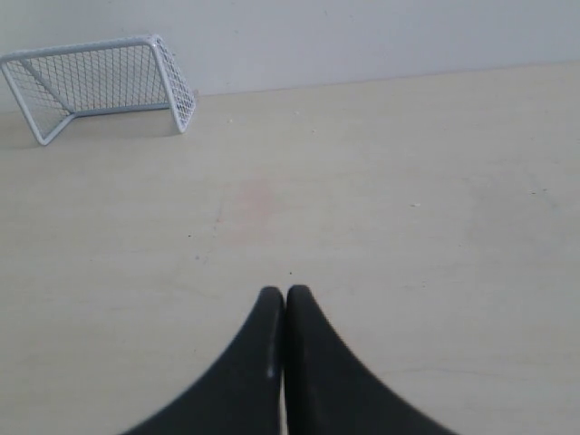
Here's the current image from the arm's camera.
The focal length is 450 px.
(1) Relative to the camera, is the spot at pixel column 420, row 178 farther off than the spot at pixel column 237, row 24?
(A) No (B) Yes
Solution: A
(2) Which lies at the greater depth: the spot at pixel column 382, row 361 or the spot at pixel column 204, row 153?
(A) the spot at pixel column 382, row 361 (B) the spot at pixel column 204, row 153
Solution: B
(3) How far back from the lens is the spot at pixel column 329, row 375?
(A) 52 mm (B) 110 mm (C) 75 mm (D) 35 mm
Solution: C
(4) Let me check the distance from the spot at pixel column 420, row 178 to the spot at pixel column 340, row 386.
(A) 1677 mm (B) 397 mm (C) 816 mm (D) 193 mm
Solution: B
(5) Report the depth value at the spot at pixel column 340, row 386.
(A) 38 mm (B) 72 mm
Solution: B
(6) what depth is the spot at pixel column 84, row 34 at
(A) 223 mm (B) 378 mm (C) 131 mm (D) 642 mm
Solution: D
